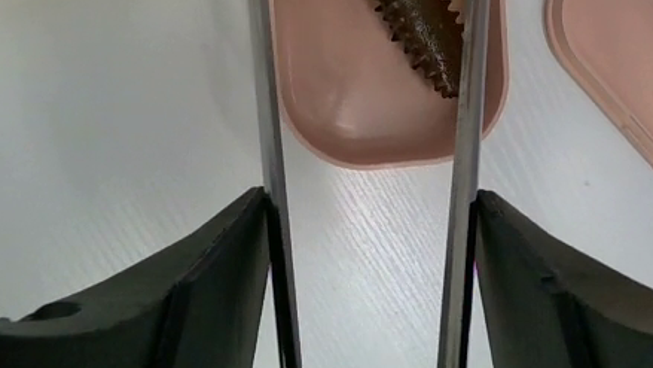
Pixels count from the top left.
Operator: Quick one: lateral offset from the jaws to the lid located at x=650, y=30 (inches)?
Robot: 6 inches to the right
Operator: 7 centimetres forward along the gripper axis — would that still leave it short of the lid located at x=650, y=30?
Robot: yes
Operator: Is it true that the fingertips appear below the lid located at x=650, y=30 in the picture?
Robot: yes
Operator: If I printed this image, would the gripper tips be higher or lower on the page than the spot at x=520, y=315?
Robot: higher
